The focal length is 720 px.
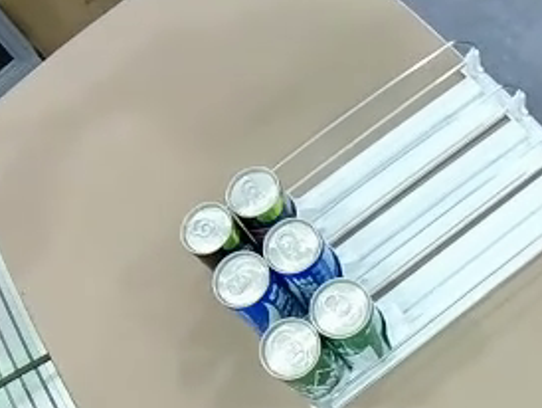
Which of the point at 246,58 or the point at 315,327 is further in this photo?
the point at 246,58

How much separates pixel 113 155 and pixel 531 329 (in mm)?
548

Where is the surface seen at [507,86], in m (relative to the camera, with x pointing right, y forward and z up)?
(0.614, 1.794, 0.321)

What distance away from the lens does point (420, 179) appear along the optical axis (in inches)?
29.66

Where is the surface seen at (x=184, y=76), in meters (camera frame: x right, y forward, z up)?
(-0.115, 0.917, 0.166)

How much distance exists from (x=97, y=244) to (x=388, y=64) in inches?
16.07

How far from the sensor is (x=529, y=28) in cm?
184.5

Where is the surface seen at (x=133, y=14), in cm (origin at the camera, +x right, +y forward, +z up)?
(-20.4, 99.7, 27.2)

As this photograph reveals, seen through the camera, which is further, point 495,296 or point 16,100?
point 16,100

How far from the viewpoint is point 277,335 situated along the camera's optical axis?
580mm

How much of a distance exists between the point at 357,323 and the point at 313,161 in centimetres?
28.0

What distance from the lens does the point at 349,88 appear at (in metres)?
0.835

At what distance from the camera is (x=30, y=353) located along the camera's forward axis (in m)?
0.964

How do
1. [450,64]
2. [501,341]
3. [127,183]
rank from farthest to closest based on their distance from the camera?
[127,183], [450,64], [501,341]

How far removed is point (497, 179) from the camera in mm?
725

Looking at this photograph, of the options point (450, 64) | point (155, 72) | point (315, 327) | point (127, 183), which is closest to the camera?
point (315, 327)

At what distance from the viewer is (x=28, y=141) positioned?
956 millimetres

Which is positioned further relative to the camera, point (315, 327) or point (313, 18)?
point (313, 18)

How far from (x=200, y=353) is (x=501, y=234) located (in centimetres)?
34.1

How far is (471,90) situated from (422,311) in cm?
26.5

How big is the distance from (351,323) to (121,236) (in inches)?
14.63

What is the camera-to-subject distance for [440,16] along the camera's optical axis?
6.359 feet

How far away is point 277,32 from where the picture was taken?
904 mm
